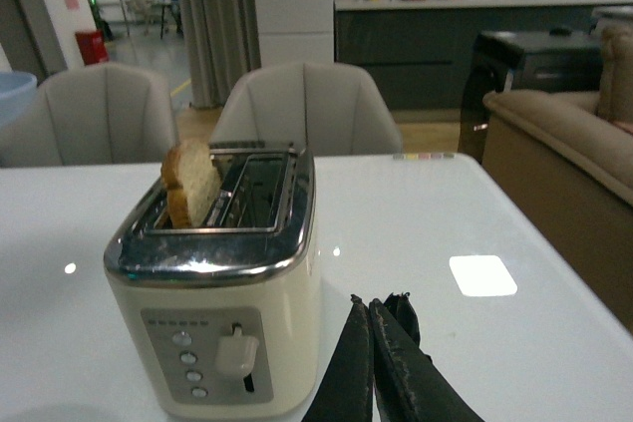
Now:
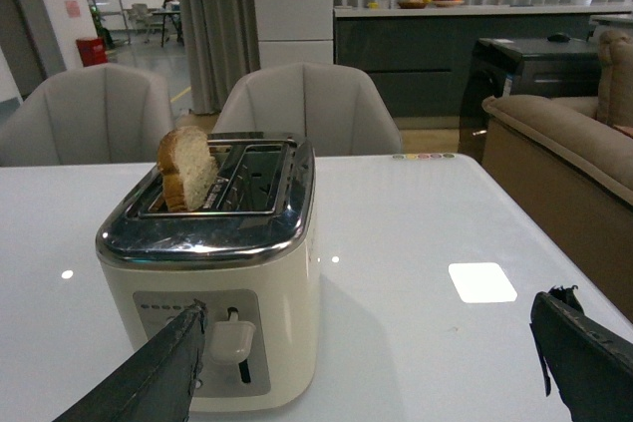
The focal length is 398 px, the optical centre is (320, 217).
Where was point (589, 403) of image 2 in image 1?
on the gripper
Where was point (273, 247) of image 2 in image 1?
[275, 266]
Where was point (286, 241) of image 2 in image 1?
[288, 259]
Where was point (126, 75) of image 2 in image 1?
[126, 74]
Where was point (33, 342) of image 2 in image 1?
[41, 348]
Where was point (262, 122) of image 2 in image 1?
[263, 121]
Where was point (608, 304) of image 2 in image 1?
[603, 309]
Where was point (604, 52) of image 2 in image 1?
[606, 47]
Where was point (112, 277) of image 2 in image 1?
[119, 295]
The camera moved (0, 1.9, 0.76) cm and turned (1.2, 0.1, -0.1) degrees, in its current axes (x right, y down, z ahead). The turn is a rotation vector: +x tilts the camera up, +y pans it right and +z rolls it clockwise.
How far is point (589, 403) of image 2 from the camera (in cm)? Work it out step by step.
Match in image 1: it moves with the camera, so can't triangulate
Estimated depth ~ 8.1 cm
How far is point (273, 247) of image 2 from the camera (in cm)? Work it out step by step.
Match in image 1: (275, 266)
Lens distortion: small
Without the rotation = (275, 266) rotated by (-1.2, -0.1, 0.1) degrees = (274, 274)
Shift in y = 274 - 247 = 27 px
Pixels from centre = 274 - 217 = 57 px
Depth = (focal length * move down - pixels from centre * move ahead) / shift = (398 * 1.9 - 57 * 0.76) / 27 = (756.2 - 43.32) / 27 = 712.88 / 27 = 26.4 cm
